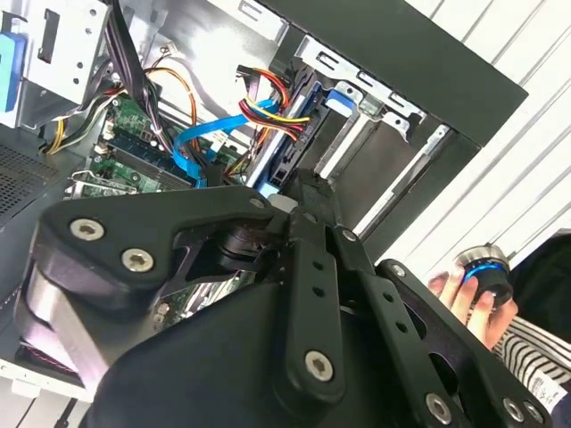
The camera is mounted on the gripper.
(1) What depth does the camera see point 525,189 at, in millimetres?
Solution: 412 mm
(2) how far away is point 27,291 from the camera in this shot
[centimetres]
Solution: 7.1 cm
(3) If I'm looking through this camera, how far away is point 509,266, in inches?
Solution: 18.5 in
